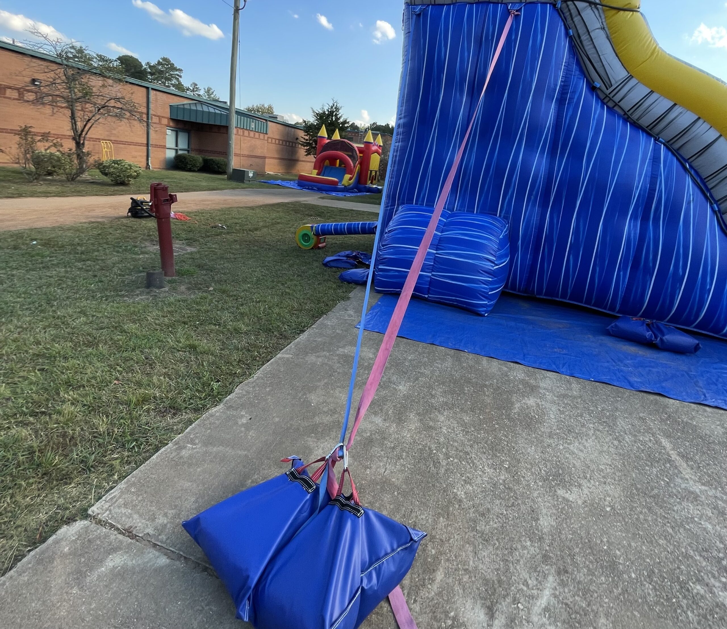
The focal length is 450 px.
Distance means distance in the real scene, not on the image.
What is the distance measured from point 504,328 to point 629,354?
1.04 m

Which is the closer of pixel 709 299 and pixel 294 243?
pixel 709 299

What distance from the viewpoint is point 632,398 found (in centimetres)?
314

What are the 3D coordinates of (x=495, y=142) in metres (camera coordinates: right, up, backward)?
(1.45, 1.88, -4.91)

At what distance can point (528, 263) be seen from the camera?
16.3 ft

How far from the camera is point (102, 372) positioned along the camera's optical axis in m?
2.65

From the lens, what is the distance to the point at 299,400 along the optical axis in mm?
2674

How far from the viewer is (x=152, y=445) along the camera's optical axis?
7.04 feet

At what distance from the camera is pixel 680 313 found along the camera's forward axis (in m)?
4.34

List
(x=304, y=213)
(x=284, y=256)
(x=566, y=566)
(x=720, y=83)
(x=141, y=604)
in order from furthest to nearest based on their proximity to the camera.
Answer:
(x=304, y=213) > (x=284, y=256) > (x=720, y=83) > (x=566, y=566) > (x=141, y=604)

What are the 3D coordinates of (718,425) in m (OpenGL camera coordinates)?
(2.29, -0.71, -2.90)

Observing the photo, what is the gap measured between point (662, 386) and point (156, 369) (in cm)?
353

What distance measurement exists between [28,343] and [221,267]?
98.0 inches

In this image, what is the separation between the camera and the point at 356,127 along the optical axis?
35438 mm

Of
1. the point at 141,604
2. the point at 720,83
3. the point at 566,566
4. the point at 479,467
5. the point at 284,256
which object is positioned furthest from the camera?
the point at 284,256

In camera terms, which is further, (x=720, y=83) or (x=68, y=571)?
(x=720, y=83)

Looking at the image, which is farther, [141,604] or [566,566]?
[566,566]

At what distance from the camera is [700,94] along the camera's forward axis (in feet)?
13.4

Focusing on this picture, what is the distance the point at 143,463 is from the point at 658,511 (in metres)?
2.38

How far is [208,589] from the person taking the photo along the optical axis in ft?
4.93

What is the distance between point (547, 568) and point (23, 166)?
14285 mm

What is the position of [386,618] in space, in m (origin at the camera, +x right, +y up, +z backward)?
(0.08, -1.01, -1.49)

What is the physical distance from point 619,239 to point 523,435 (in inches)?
113
